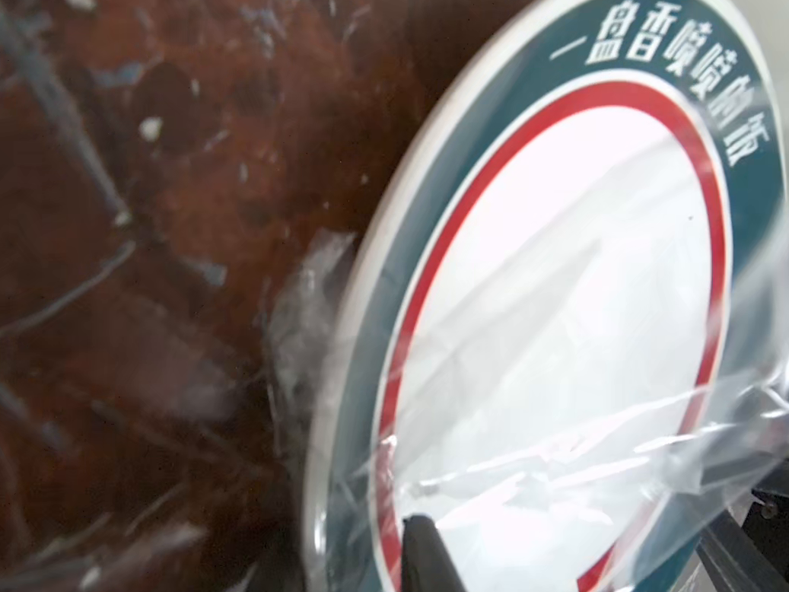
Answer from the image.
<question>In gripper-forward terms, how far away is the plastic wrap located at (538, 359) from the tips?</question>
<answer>Estimated 0.040 meters.</answer>
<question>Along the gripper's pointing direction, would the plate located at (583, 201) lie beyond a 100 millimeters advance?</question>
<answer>No</answer>
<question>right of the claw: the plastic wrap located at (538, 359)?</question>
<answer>Yes</answer>
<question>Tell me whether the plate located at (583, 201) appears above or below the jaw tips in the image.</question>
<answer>In the image, the plate located at (583, 201) is above the jaw tips.</answer>
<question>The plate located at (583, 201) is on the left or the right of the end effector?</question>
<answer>Right, judging by the image.</answer>
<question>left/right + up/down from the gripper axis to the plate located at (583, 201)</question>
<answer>Move the gripper 0.055 meters right and 0.043 meters up.</answer>
